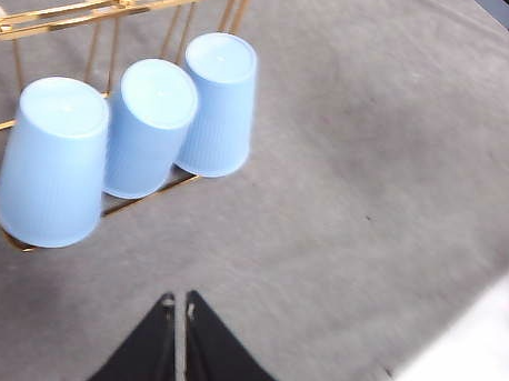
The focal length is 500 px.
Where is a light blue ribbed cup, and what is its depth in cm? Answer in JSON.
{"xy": [50, 183], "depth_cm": 33.6}
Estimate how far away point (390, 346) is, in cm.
46.6
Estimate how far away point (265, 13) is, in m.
0.70
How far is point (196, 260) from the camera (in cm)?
46.3
